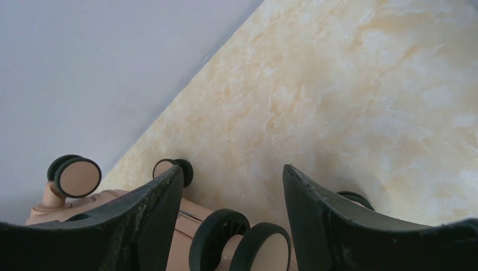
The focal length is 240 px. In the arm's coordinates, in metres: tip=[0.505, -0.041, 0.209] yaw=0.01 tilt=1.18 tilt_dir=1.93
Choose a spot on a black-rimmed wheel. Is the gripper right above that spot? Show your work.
Black-rimmed wheel: pixel (76, 178)
Spot straight below the gripper: (332, 177)
Gap right in the image ≈ -0.273 m
Gap up in the image ≈ -0.004 m
Image right, in the arm's axes = (cos(yaw), sin(yaw)) = (cos(0.01), sin(0.01)) = (1.000, 0.010)
Image up, in the arm's axes = (-sin(yaw), cos(yaw)) = (-0.010, 1.000)
Move = gap right × image right + gap up × image up = -0.273 × (1.000, 0.010) + (-0.004) × (-0.010, 1.000) = (-0.273, -0.007) m
Target = tip + move = (0.505, -0.041) + (-0.273, -0.007) = (0.232, -0.048) m
Length of the move = √((-0.273)² + (-0.007)²) = 0.273 m
Lined up (within 0.02 m)? 0.273 ≥ 0.02, so no
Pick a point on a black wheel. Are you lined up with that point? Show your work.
Black wheel: pixel (226, 223)
Spot straight below the gripper: (332, 177)
Gap right in the image ≈ -0.019 m
Gap up in the image ≈ -0.035 m
Image right, in the arm's axes = (cos(yaw), sin(yaw)) = (cos(0.01), sin(0.01)) = (1.000, 0.010)
Image up, in the arm's axes = (-sin(yaw), cos(yaw)) = (-0.010, 1.000)
Move = gap right × image right + gap up × image up = -0.019 × (1.000, 0.010) + (-0.035) × (-0.010, 1.000) = (-0.019, -0.035) m
Target = tip + move = (0.505, -0.041) + (-0.019, -0.035) = (0.486, -0.076) m
Length of the move = √((-0.019)² + (-0.035)²) = 0.040 m
Lined up (within 0.02 m)? 0.040 ≥ 0.02, so no
